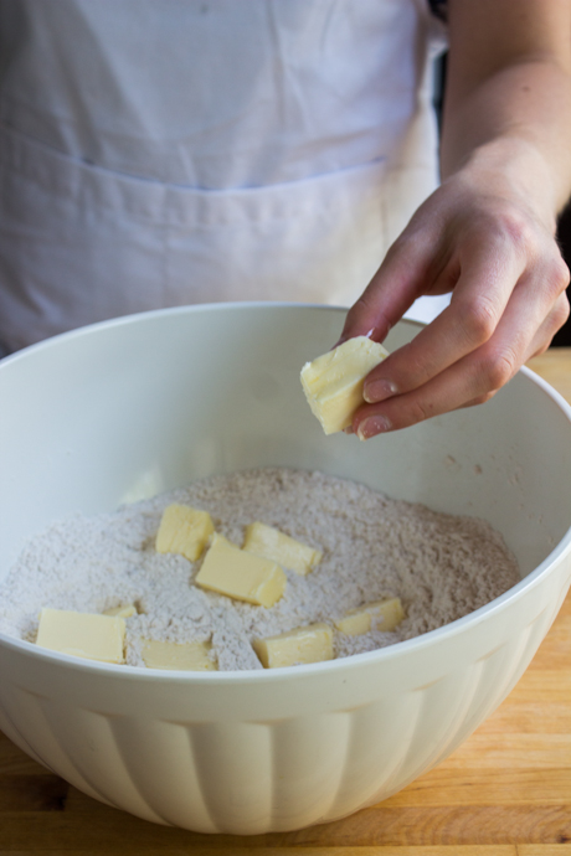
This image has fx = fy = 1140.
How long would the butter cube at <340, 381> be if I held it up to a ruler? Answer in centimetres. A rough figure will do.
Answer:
4cm
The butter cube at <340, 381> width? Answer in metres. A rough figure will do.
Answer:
0.03m
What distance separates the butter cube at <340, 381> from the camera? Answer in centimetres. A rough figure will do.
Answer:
49cm
